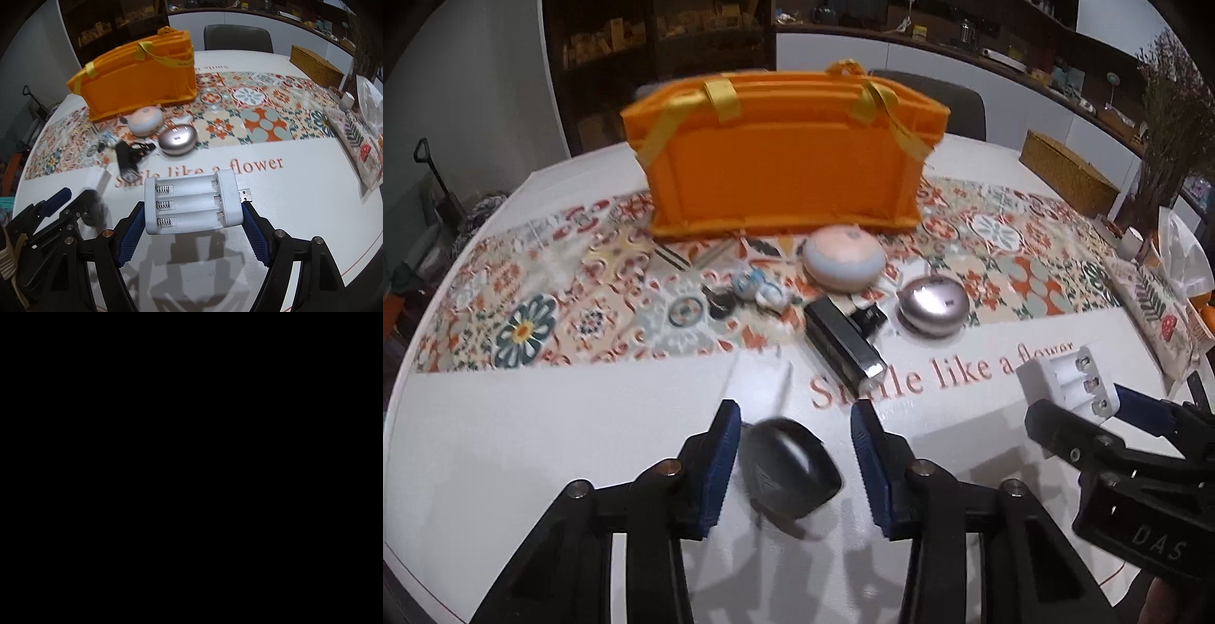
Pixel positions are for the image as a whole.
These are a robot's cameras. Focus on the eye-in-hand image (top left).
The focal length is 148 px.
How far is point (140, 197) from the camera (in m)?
0.206
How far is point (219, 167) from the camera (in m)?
0.217
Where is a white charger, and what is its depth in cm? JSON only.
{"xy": [191, 199], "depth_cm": 11.4}
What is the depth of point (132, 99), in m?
0.294
